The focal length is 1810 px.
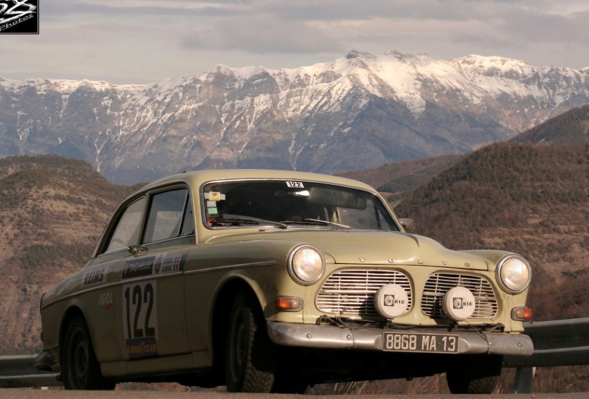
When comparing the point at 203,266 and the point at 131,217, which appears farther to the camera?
the point at 131,217

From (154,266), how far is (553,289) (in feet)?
166

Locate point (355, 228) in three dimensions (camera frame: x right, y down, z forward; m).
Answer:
(0.47, 0.23, 13.88)

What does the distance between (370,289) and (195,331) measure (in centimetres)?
136

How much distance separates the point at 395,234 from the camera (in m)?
12.6

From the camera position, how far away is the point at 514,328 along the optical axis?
41.7ft

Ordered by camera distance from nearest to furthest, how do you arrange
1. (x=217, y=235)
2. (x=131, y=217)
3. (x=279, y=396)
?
(x=279, y=396) → (x=217, y=235) → (x=131, y=217)

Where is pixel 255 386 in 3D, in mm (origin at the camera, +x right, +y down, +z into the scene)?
(-247, 1174, 11371)

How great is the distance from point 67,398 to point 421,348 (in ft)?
7.80

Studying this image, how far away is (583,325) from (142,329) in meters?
3.51

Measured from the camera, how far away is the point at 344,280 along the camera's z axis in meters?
11.7

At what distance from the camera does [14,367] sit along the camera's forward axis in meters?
20.3

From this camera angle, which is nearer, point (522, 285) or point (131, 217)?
point (522, 285)

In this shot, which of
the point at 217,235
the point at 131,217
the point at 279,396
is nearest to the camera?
the point at 279,396

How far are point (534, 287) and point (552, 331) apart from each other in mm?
56172

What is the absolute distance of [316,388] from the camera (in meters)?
19.1

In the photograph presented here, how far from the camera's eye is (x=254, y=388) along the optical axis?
447 inches

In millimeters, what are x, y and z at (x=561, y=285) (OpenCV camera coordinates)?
(9399, 3048, 63769)

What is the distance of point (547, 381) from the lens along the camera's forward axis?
19998 mm

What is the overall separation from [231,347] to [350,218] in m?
2.67

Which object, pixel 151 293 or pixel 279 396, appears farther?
pixel 151 293

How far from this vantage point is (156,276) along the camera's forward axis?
43.6 feet

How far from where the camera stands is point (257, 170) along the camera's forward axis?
46.3 feet
